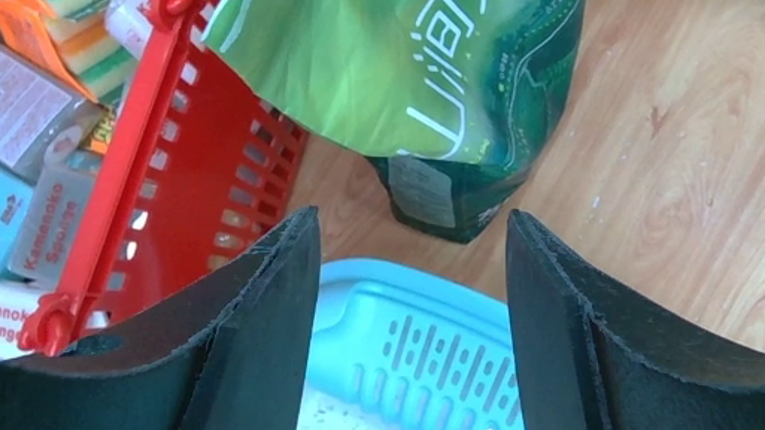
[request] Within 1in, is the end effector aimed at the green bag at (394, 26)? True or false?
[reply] false
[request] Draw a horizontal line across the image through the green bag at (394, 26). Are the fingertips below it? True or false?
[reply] true
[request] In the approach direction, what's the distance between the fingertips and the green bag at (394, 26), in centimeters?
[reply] 14.7
